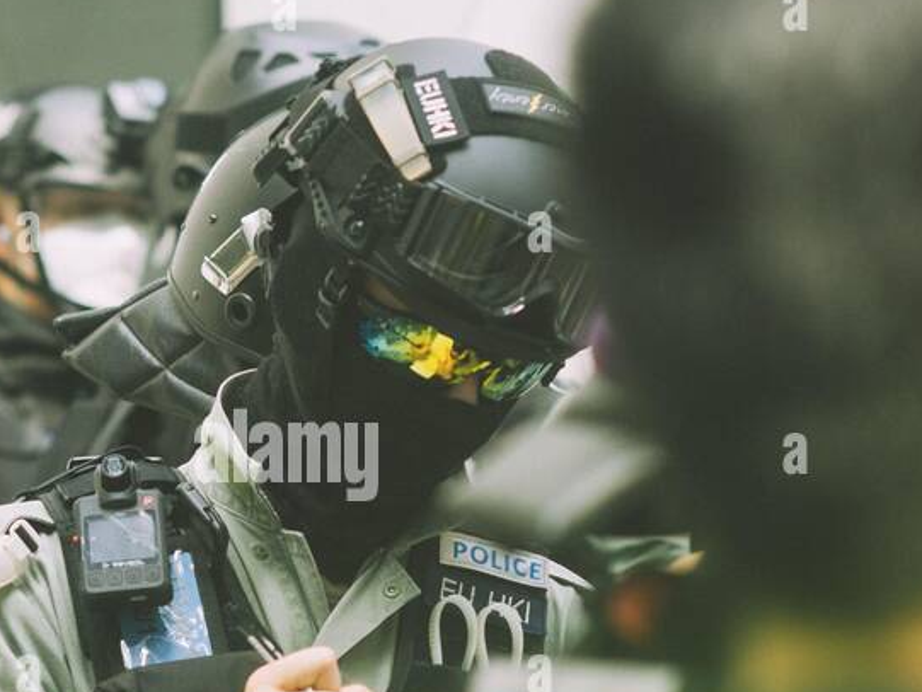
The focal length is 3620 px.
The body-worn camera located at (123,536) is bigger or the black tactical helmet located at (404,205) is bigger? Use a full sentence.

Between the black tactical helmet located at (404,205) and the body-worn camera located at (123,536), the bigger item is the black tactical helmet.

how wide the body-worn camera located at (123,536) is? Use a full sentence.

To grasp the body-worn camera located at (123,536), the gripper must open about 0.06 metres.

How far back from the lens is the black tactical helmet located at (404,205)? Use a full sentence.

The depth of the black tactical helmet located at (404,205) is 2.34 metres.

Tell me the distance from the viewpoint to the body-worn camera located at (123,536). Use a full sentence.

Seen from the camera, the body-worn camera located at (123,536) lies at a depth of 2.41 metres.

